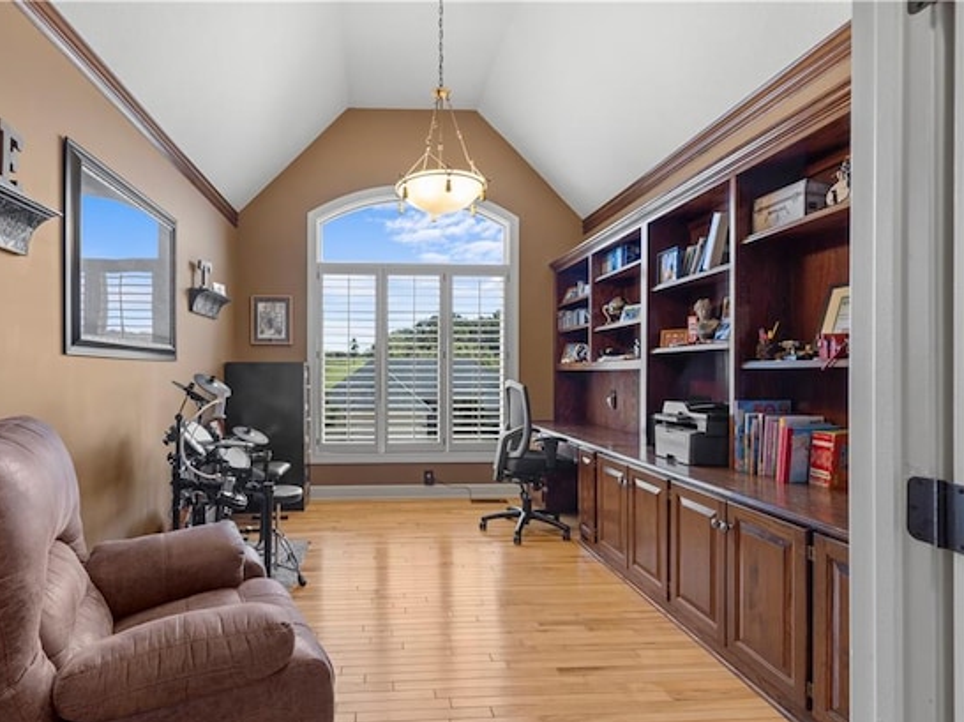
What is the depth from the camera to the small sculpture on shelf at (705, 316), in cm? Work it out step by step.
Opposite edges: (703, 297), (703, 341)
Actual span across the view ≈ 25.0 cm
Span in the image = 341 − 297 = 44 px
Focal length ≈ 570 px
Depth = focal length × actual span / span in the image = 570 × 25.0 / 44 = 323.9 cm
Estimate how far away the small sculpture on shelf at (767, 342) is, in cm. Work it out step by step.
Opposite edges: (775, 322), (766, 359)
Actual span across the view ≈ 18.7 cm
Span in the image = √((775 − 766)² + (359 − 322)²) = 38 px
Depth = focal length × actual span / span in the image = 570 × 18.7 / 38 = 280.5 cm
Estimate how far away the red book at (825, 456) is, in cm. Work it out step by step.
Opposite edges: (830, 429), (828, 489)
Actual span across the view ≈ 24.5 cm
Span in the image = √((830 − 828)² + (489 − 429)²) = 60 px
Depth = focal length × actual span / span in the image = 570 × 24.5 / 60 = 232.8 cm
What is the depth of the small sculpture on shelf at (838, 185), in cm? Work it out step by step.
Opposite edges: (844, 158), (842, 203)
Actual span across the view ≈ 18.8 cm
Span in the image = √((844 − 842)² + (203 − 158)²) = 45 px
Depth = focal length × actual span / span in the image = 570 × 18.8 / 45 = 238.1 cm
